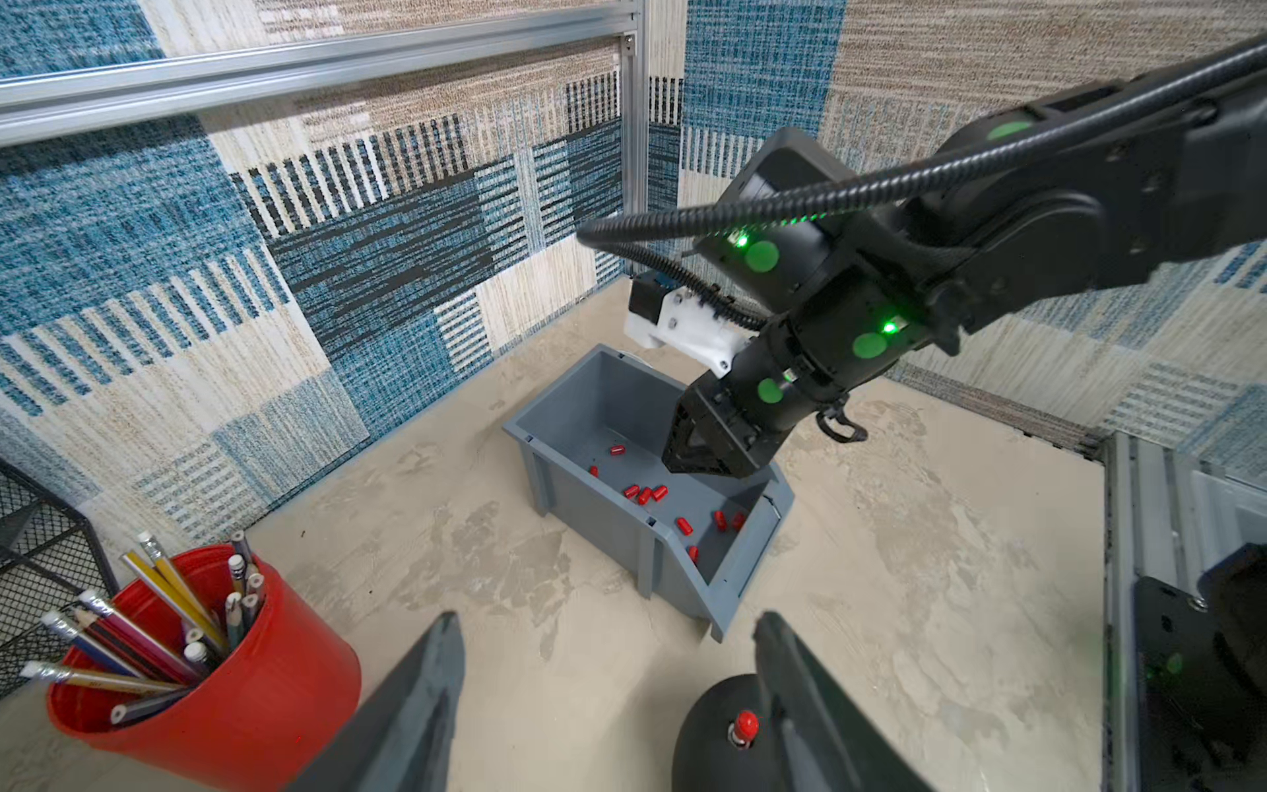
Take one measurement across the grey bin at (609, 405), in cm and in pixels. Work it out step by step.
Real size ≈ 25.0 cm
Edge pixels: (542, 393), (756, 565)
Size in pixels = √((756 - 542)² + (565 - 393)²) = 275 px
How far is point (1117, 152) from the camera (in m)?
0.147
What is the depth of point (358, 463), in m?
0.549
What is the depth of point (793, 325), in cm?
24.8
